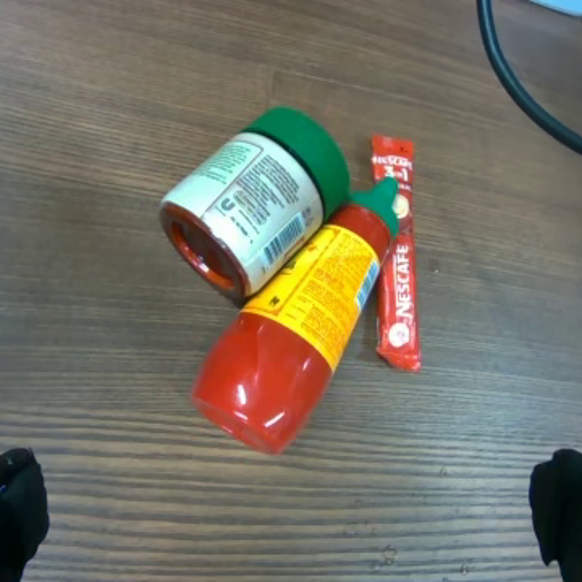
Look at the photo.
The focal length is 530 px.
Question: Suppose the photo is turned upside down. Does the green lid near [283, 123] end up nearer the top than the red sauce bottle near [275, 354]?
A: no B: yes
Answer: A

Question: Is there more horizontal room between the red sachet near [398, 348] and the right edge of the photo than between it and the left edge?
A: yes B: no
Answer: B

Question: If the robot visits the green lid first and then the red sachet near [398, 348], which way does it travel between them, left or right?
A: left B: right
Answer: B

